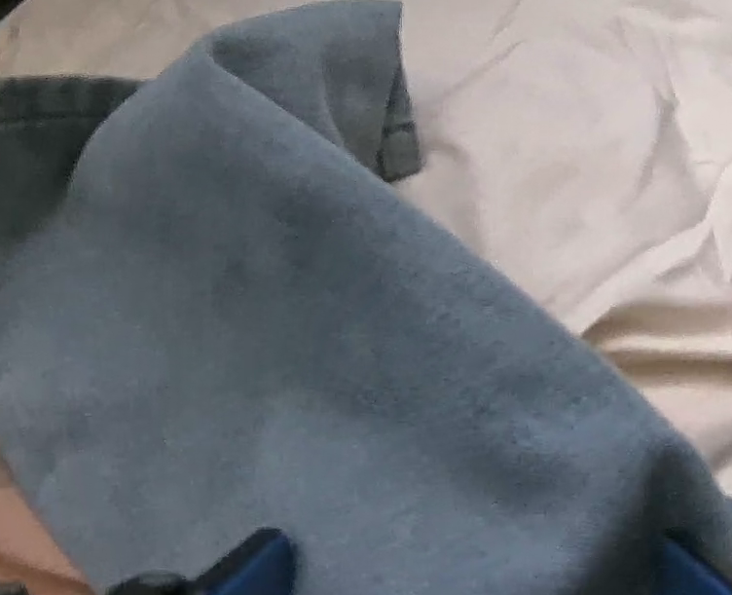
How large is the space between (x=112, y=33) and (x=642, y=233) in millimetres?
254

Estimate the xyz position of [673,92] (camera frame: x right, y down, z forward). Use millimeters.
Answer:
(132, -93, 290)

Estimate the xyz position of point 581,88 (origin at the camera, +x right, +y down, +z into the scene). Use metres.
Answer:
(0.085, -0.086, 0.276)

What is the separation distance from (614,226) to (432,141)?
2.92 inches

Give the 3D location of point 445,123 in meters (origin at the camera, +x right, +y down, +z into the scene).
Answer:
(0.029, -0.067, 0.272)

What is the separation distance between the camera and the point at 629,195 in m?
0.253

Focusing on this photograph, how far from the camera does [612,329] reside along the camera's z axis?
214 millimetres

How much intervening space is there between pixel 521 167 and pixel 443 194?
0.111ft

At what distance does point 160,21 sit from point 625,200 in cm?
23.0

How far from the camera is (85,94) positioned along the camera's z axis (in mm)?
211

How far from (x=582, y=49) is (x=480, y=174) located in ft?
0.288

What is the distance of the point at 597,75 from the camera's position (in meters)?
0.282

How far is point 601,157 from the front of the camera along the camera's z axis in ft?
0.864

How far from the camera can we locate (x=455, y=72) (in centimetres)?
28.4

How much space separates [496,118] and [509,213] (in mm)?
50

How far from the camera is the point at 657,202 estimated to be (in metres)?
0.253

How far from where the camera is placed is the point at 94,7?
324 millimetres

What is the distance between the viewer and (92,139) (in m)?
0.208
